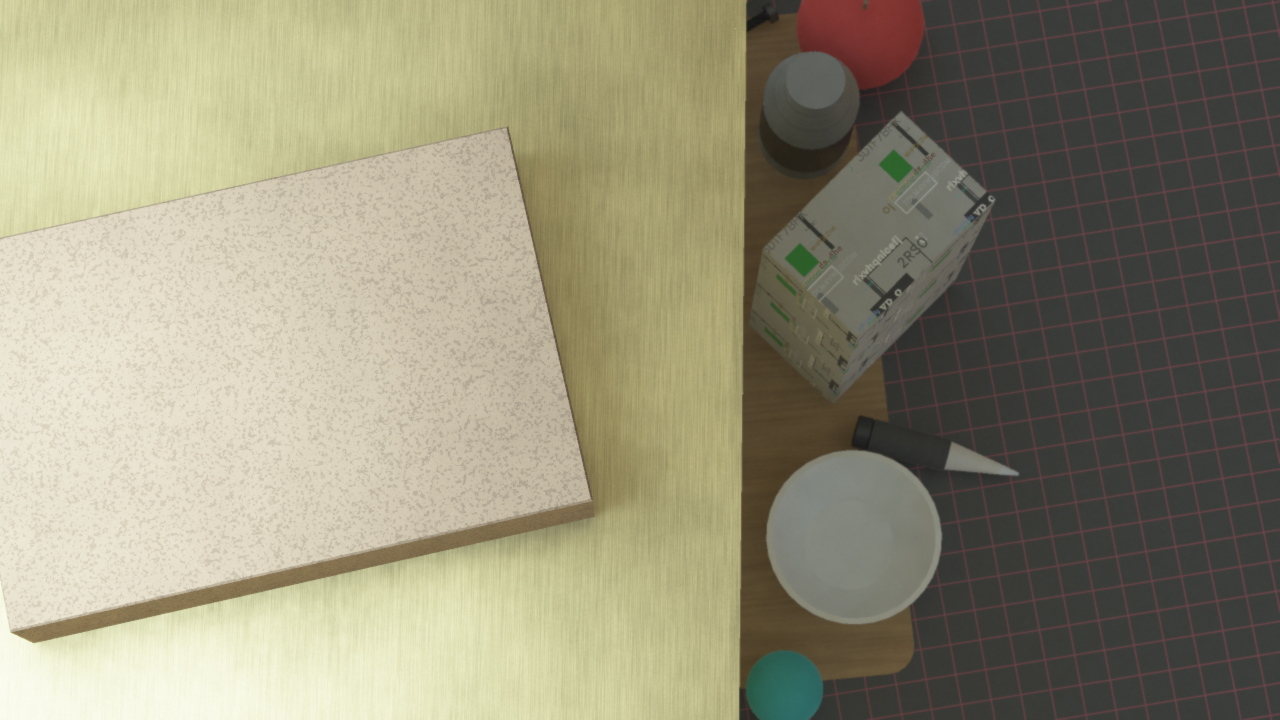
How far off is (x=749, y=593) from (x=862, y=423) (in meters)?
0.107

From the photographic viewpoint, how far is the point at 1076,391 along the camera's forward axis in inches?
61.64

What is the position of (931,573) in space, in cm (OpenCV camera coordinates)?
(14.9, 10.9, 151.0)

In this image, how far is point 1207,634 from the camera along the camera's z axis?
154.1 cm

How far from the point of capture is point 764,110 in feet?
5.004

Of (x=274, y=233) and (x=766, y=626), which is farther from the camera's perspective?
(x=766, y=626)

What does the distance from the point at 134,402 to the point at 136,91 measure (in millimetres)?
138

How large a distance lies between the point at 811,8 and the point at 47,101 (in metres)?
0.525

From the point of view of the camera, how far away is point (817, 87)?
148.7cm

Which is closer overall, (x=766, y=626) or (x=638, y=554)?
(x=638, y=554)

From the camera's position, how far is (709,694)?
3.614 feet

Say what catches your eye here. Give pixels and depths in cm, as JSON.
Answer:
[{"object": "bottle", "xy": [808, 115], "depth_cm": 150.0}, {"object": "bolt", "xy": [763, 17], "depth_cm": 159.6}]

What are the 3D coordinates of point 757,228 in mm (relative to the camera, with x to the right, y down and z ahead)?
(63, -71, 1582)

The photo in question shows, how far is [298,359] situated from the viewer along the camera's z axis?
3.544 ft

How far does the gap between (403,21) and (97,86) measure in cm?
12.1

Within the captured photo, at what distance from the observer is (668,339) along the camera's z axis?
44.37 inches

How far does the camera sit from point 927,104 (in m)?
1.595
